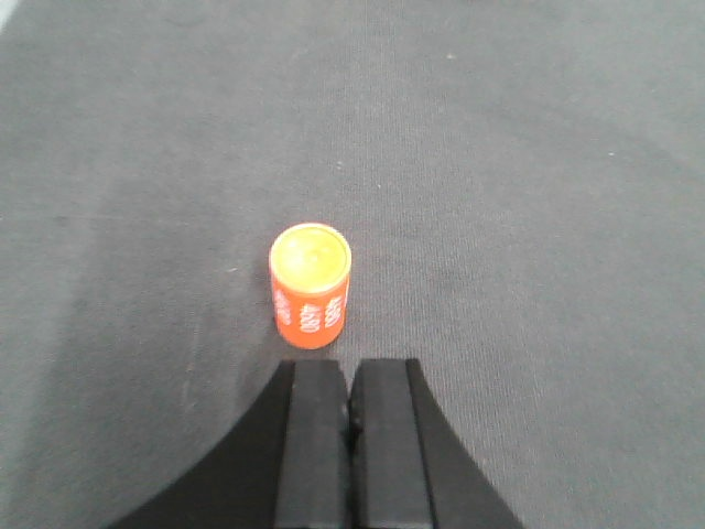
[request] Which is closest to the camera between the cylindrical capacitor at (x=310, y=285) and the dark grey mat at (x=529, y=165)? Return JSON.
[reply] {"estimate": "cylindrical capacitor"}
[request] Let's figure out how wide the cylindrical capacitor at (x=310, y=285) is. Use metres. Return JSON.
[reply] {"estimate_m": 0.04}
